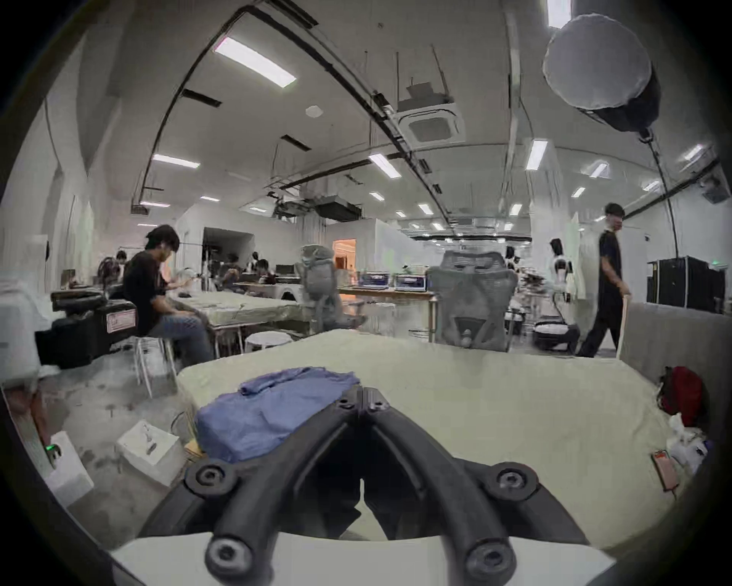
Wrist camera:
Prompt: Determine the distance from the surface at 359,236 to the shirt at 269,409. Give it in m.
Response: I get 7.55 metres.

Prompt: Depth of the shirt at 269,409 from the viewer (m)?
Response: Roughly 0.52 metres from the viewpoint.

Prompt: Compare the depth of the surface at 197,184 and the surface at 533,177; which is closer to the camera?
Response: The surface at 533,177, I think.

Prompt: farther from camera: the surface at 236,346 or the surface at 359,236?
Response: The surface at 359,236 is further.

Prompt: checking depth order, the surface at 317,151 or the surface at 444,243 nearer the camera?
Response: Closer: the surface at 317,151

